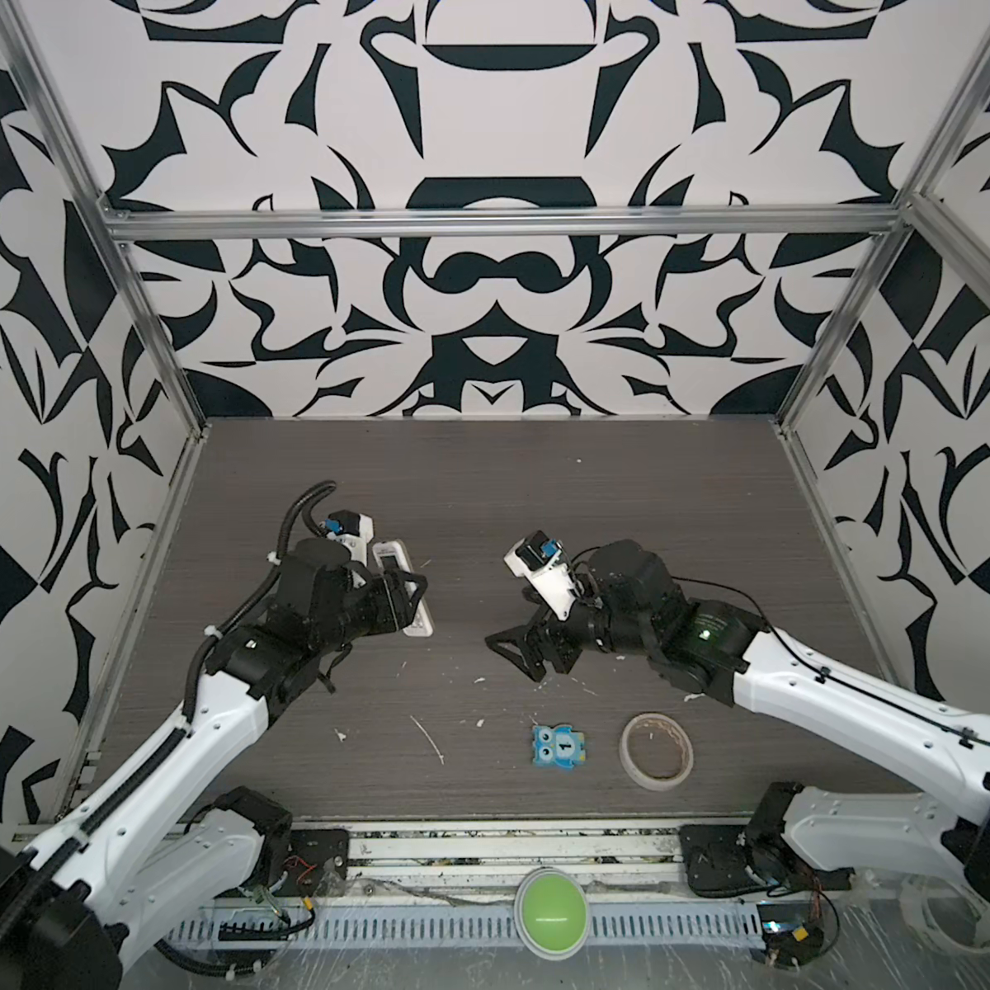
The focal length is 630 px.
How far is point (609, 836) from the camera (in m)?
0.784
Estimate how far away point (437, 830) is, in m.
0.783
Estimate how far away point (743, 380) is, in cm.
121.5
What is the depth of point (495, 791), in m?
0.813
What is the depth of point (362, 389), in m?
1.217
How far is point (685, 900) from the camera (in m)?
0.735
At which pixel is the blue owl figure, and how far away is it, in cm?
(563, 745), 82.9 cm
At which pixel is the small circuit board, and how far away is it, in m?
(787, 926), 0.729 m
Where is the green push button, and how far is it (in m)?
(558, 899), 0.715 m
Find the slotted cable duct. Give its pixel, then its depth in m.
(727, 924), 0.719 m
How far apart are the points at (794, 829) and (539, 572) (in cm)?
35.8
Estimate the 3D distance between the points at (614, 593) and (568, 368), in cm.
67.9
